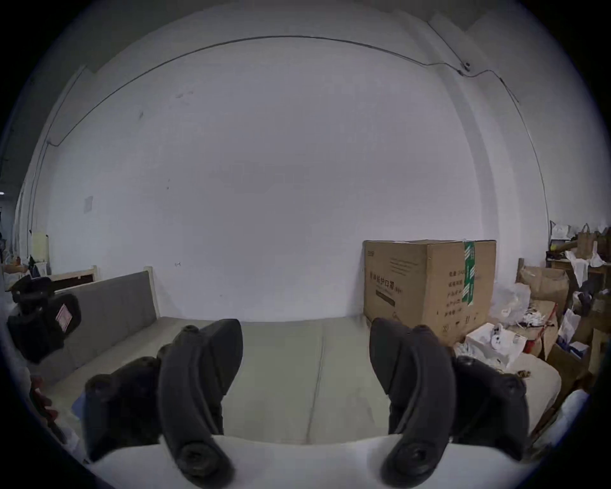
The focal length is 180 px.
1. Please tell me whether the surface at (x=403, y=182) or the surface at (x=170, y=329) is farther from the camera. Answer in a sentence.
Of the pair the surface at (x=403, y=182) and the surface at (x=170, y=329), the one farther out is the surface at (x=403, y=182).
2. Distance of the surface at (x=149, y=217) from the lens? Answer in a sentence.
The z-distance from the camera to the surface at (x=149, y=217) is 101.0 cm.
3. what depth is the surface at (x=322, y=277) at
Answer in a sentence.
In camera coordinates, the surface at (x=322, y=277) has a depth of 113.6 cm.
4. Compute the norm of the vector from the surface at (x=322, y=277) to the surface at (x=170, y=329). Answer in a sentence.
Going straight from the surface at (x=322, y=277) to the surface at (x=170, y=329) covers 105.3 cm.
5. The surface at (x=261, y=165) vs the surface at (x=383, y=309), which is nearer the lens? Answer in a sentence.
Of the surface at (x=261, y=165) and the surface at (x=383, y=309), the shallower in depth is the surface at (x=383, y=309).
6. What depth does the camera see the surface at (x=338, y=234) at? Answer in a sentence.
Relative to the camera, the surface at (x=338, y=234) sits at a depth of 113.7 cm.
